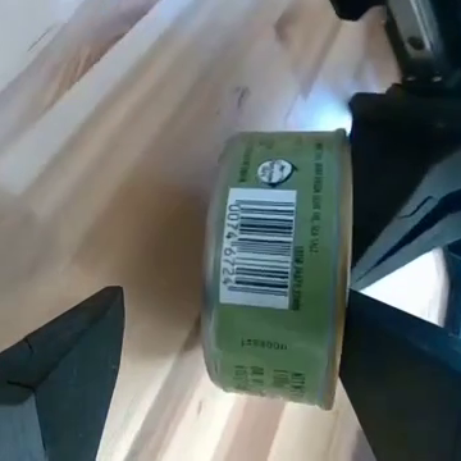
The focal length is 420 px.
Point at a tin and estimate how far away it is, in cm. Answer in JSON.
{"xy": [277, 268], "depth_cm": 9.0}
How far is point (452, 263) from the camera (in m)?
0.543
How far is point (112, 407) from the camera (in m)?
0.120
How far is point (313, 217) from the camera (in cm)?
9.0
